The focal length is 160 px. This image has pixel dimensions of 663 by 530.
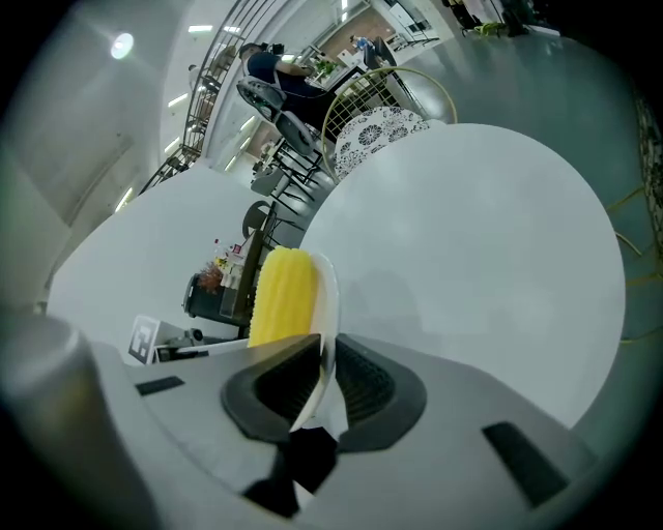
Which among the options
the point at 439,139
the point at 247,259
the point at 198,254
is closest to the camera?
the point at 439,139

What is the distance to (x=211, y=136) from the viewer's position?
309.8 centimetres

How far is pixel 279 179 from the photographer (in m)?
1.738

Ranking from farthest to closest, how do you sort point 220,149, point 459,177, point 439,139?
point 220,149, point 439,139, point 459,177

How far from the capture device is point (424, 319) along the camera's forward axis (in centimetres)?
14.0

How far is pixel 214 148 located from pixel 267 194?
4078mm

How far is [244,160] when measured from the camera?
3.997 meters

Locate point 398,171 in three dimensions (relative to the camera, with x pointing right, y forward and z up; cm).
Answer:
(11.1, 22.5, 14.8)

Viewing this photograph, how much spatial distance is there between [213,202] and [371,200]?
11.331ft

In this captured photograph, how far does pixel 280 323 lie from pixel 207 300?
2142 mm

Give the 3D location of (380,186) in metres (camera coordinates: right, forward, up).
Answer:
(0.085, 0.245, 0.127)

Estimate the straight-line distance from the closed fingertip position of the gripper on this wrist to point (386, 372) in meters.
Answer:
0.058

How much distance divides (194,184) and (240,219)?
1301mm

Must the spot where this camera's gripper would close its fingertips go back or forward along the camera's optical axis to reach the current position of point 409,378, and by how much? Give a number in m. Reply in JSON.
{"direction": "back", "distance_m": 0.054}

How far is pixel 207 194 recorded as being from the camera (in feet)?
8.227

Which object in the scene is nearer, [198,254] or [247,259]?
[247,259]

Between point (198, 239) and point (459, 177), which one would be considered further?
point (198, 239)

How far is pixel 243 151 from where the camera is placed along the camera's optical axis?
389.8 cm

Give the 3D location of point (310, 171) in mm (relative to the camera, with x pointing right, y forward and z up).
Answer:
(-339, 2384, 1503)

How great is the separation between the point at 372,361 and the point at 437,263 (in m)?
0.132

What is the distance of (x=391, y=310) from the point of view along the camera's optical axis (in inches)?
6.72

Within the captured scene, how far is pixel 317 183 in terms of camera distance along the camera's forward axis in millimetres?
2156

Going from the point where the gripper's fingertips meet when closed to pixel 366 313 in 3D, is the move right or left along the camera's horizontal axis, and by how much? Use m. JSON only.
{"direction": "right", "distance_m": 0.053}

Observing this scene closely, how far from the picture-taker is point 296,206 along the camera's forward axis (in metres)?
2.381

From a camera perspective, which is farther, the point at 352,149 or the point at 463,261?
the point at 352,149

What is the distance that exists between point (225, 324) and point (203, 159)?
16.431 feet

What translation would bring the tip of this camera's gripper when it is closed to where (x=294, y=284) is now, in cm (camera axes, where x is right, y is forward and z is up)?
(-2.5, 2.9, 3.3)
